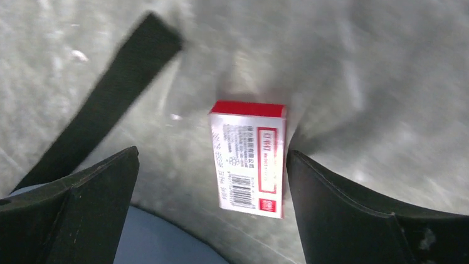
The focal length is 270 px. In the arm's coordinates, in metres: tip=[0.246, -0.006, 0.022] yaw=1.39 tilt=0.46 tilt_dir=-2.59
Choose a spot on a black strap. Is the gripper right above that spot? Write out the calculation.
Black strap: at (153, 44)
Where the gripper would land: (212, 153)
Error right in the picture ≈ -0.036 m
Error up in the picture ≈ 0.053 m
Picture right, in the arm's axes = (cos(yaw), sin(yaw)) = (cos(1.39), sin(1.39)) = (0.180, 0.984)
Picture up, in the arm's axes = (-sin(yaw), cos(yaw)) = (-0.984, 0.180)
Move = error right × picture right + error up × picture up = -0.036 × (0.180, 0.984) + 0.053 × (-0.984, 0.180) = (-0.059, -0.026) m
Goal = tip + move = (0.246, -0.006) + (-0.059, -0.026) = (0.187, -0.032) m
Distance to move = √((-0.059)² + (-0.026)²) = 0.064 m
Lined up (within 0.02 m)? 0.064 ≥ 0.02, so no
